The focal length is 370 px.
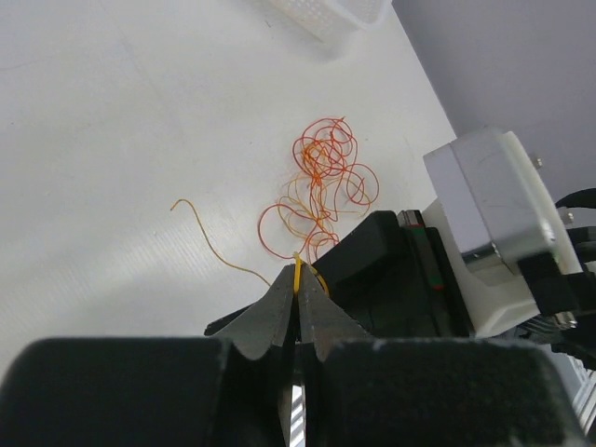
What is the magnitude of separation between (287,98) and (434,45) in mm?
408

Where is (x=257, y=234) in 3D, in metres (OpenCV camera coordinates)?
(-0.043, 0.003, 0.512)

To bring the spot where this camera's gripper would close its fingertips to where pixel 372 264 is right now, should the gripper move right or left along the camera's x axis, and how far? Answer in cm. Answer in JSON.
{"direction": "right", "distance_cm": 4.0}

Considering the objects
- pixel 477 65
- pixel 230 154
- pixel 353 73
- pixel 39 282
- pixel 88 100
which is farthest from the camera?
pixel 477 65

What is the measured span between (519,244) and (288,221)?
0.434 metres

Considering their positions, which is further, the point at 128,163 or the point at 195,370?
the point at 128,163

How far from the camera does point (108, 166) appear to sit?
440 millimetres

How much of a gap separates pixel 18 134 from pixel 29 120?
2.0 cm

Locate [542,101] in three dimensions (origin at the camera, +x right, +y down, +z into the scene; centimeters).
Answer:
(47.1, -24.2, 65.1)

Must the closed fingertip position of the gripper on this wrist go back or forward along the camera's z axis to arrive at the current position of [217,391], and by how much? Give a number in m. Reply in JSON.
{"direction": "back", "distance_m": 0.118}

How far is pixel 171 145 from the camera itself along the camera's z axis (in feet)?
1.565

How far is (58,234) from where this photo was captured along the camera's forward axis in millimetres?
408

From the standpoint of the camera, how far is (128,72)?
466 mm

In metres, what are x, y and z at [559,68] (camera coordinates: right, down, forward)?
(0.472, -0.284, 0.610)

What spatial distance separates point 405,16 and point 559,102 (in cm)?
35.5

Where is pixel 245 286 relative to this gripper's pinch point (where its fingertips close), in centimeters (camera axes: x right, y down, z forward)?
(-5.7, 5.6, 34.6)

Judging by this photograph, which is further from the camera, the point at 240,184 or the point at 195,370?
the point at 240,184

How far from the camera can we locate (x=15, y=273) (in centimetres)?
38.7

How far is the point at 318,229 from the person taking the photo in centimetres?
55.6

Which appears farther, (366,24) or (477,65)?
(477,65)

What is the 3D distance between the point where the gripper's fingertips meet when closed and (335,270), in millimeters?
41

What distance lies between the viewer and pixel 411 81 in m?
0.703

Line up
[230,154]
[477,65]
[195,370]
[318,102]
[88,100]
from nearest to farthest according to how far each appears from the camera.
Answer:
1. [195,370]
2. [88,100]
3. [230,154]
4. [318,102]
5. [477,65]

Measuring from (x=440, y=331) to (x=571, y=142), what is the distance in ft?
2.335

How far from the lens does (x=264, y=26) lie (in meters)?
0.568

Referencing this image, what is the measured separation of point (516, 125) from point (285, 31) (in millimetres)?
489

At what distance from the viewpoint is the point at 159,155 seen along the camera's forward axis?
46.8 cm
